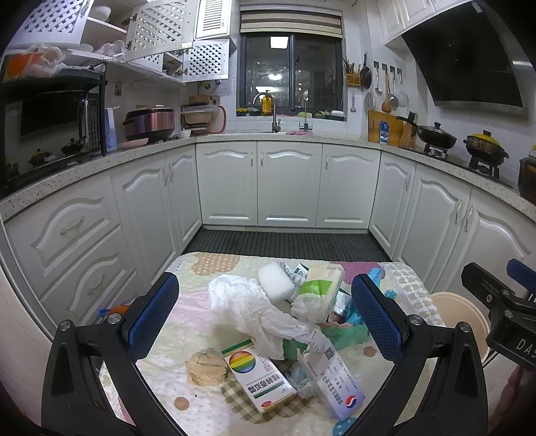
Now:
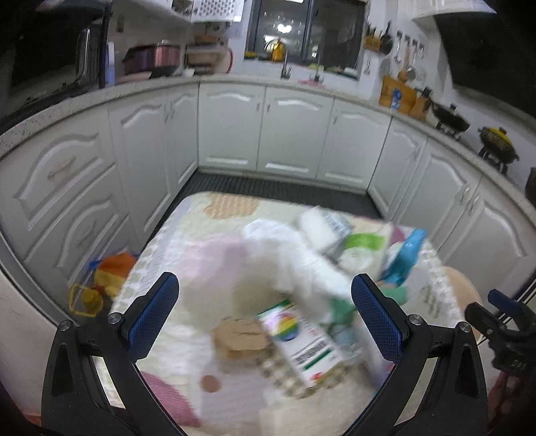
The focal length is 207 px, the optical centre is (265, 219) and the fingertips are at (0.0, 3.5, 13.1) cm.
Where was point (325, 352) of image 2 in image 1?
[276, 384]
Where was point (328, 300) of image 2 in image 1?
[278, 339]
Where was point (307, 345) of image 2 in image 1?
[260, 378]
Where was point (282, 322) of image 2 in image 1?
[241, 357]
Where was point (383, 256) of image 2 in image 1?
[331, 299]
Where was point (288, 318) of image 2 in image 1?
[246, 354]
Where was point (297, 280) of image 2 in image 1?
[251, 323]
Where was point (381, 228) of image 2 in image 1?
[331, 273]
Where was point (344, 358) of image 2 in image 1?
[295, 390]
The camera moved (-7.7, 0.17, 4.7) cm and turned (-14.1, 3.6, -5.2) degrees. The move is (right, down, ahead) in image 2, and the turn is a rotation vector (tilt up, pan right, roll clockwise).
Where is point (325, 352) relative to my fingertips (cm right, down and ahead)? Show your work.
Same point in image 1: (276, 384)
Lens distortion: too large to triangulate
Depth by eye ≈ 17.7 cm
Right of the camera ≈ 6.3 cm
Down from the camera ≈ 13.9 cm
From the fingertips = (right, down, depth) - fingertips = (6.3, 13.9, 17.7) - (0.0, 3.5, 13.1) = (6.3, 10.4, 4.6) cm
Is that point where the fingertips would close? no
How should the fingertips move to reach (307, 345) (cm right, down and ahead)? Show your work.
Same point in image 1: (260, 378)
Lens distortion: too large to triangulate
Depth by eye ≈ 18.3 cm
Right of the camera ≈ 4.4 cm
Down from the camera ≈ 13.1 cm
From the fingertips = (right, down, depth) - fingertips = (4.4, 13.1, 18.3) - (0.0, 3.5, 13.1) = (4.4, 9.6, 5.2) cm
Is that point where the fingertips would close? no
